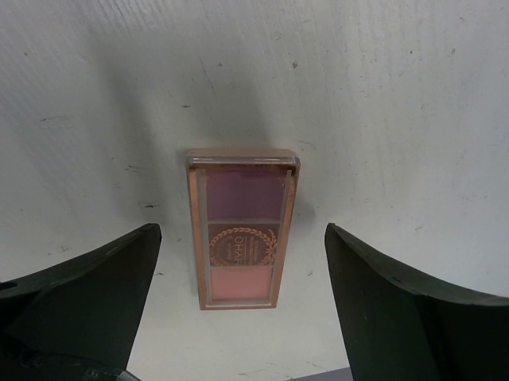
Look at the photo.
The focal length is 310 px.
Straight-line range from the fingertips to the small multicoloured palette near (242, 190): 2.3cm.
